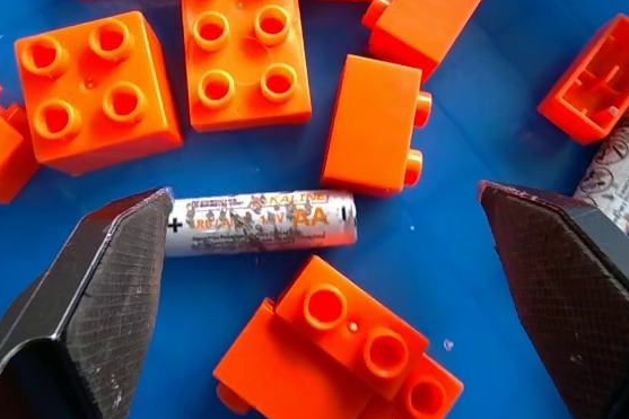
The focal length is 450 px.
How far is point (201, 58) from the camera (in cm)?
11.4
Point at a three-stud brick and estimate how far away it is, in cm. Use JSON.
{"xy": [343, 357], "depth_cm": 9.5}
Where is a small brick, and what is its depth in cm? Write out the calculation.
Location: (377, 125)
Edge pixels: (367, 193), (393, 64)
Apparent size = sqrt((393 - 367)^2 + (193 - 64)^2) = 132 px
Physical size: about 3.3 cm
Depth = focal length * physical size / apparent size = 450 * 3.3 / 132 = 11.2 cm
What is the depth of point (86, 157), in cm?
10.8
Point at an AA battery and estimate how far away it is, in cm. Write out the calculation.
Location: (261, 223)
Edge pixels: (258, 193), (262, 250)
Apparent size = sqrt((262 - 258)^2 + (250 - 193)^2) = 57 px
Physical size: about 1.4 cm
Depth = focal length * physical size / apparent size = 450 * 1.4 / 57 = 11.1 cm
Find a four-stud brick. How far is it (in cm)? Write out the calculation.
Location: (96, 92)
Edge pixels: (78, 25), (113, 163)
Apparent size = sqrt((113 - 78)^2 + (163 - 25)^2) = 142 px
Physical size: about 3.5 cm
Depth = focal length * physical size / apparent size = 450 * 3.5 / 142 = 11.1 cm
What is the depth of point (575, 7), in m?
0.128
